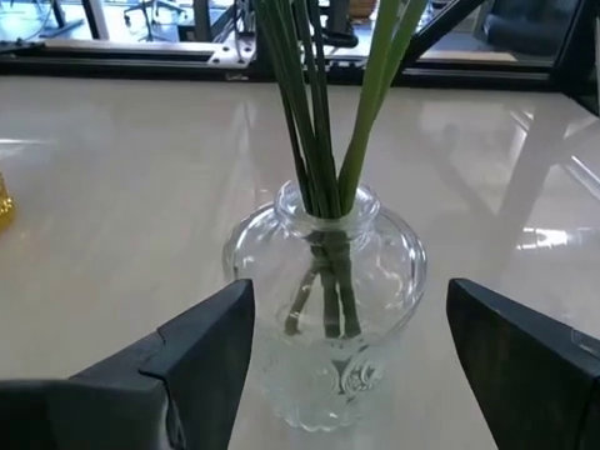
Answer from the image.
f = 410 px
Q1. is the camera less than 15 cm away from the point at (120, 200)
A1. no

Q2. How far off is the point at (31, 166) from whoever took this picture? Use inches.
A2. It's about 13.4 in away.

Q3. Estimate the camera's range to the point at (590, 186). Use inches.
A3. It's about 12.8 in away.

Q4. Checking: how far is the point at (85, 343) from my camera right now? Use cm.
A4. Roughly 20.4 cm from the viewpoint.

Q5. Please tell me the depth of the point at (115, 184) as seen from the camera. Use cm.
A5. 31.9 cm.

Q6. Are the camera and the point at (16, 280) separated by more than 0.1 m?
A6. yes

